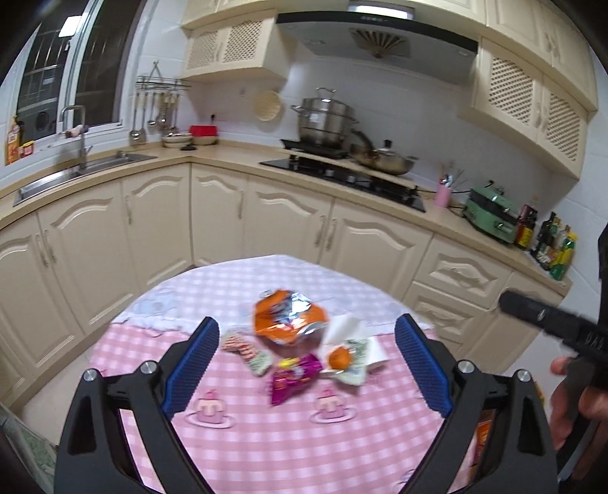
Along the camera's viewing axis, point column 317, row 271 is 0.50 m out.
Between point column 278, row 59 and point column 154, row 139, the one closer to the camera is point column 278, row 59.
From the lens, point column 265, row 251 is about 1.12 m away.
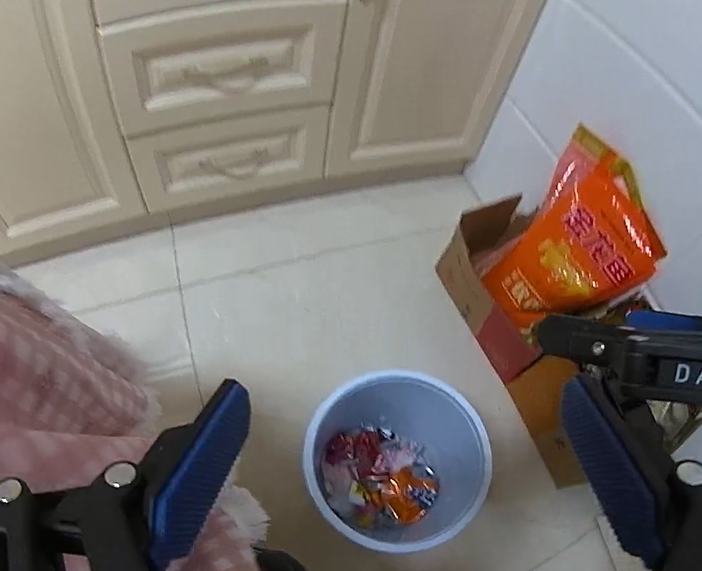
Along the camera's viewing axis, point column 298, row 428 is 0.79 m out.
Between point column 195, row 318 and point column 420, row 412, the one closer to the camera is point column 420, row 412.
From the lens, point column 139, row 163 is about 0.76 m away.
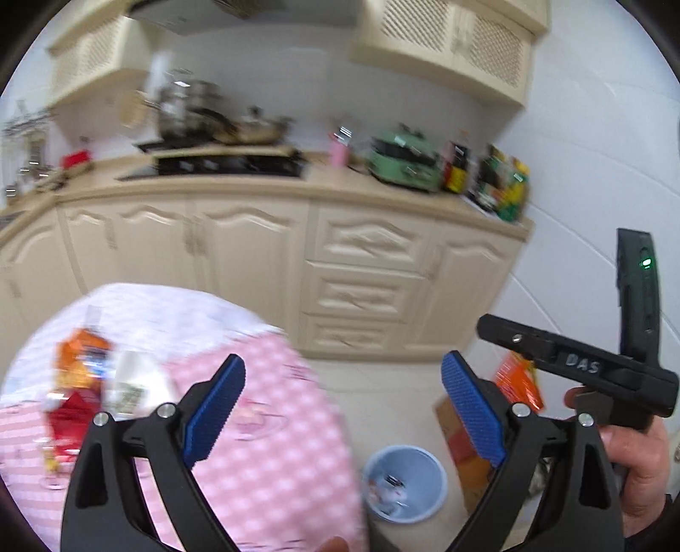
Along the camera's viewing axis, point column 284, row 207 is 0.75 m out.
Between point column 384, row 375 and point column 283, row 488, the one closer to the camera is point column 283, row 488.
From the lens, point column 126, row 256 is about 0.78 m away.
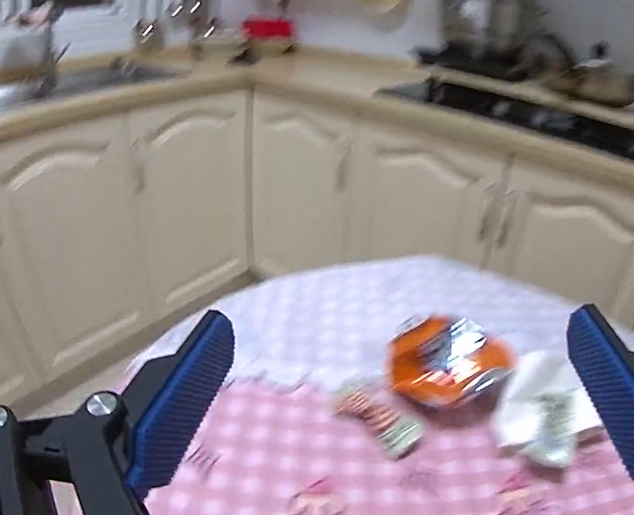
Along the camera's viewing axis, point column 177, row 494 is 0.27 m out.
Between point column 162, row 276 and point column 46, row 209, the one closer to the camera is point column 46, row 209.
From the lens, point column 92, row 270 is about 1.06 m away.
